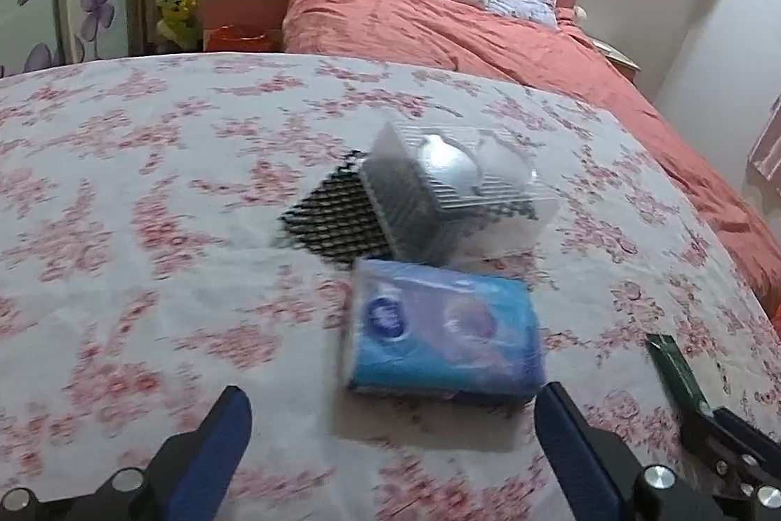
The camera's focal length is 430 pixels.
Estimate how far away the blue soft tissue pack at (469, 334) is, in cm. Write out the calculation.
Physical span ≈ 7.3 cm
Edges: (348, 324), (539, 340)
Span in pixels = sqrt((539 - 348)^2 + (340 - 324)^2) = 192 px
Distance = focal length * physical span / span in pixels = 430 * 7.3 / 192 = 16.3 cm
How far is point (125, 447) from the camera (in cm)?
12.1
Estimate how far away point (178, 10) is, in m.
1.570
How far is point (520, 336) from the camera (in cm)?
15.9
